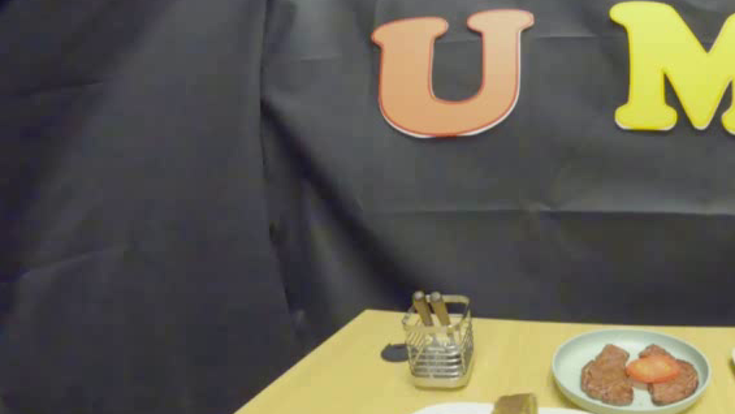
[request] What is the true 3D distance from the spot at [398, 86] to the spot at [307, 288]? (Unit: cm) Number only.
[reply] 54.4
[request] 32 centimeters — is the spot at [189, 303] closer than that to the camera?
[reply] No
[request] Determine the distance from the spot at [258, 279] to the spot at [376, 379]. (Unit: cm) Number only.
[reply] 47.2
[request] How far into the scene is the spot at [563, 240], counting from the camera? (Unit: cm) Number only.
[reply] 70.8
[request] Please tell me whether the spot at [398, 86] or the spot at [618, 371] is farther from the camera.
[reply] spot at [398, 86]
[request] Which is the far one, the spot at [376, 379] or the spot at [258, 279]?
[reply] spot at [258, 279]
